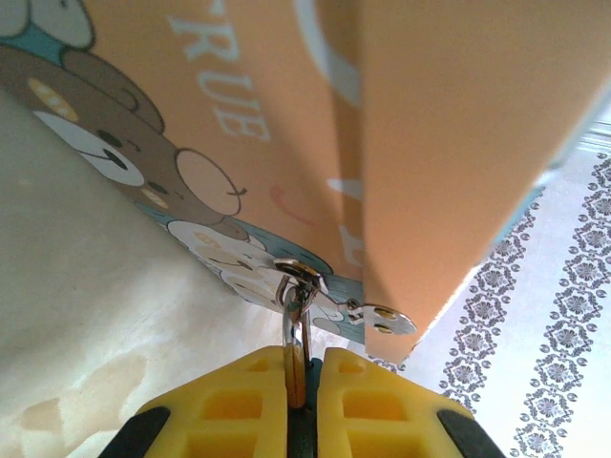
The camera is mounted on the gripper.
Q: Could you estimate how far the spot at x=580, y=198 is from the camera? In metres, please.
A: Somewhere near 0.661 metres.
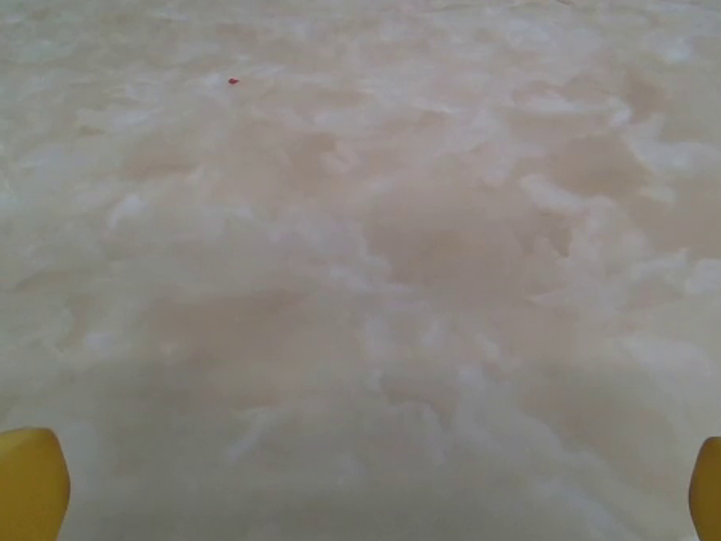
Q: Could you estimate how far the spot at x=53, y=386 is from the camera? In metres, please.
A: Somewhere near 0.188 metres.
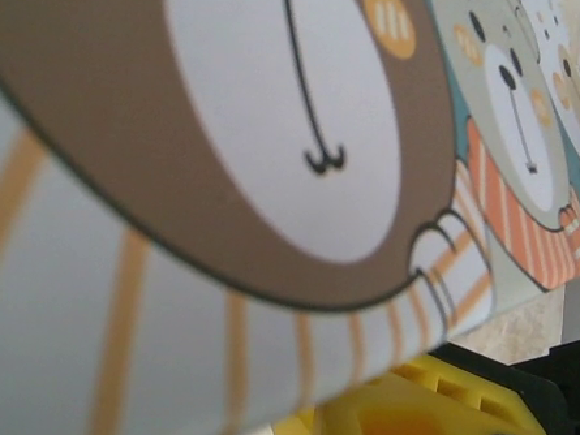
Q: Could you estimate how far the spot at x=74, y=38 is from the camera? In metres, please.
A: Somewhere near 0.065 metres.
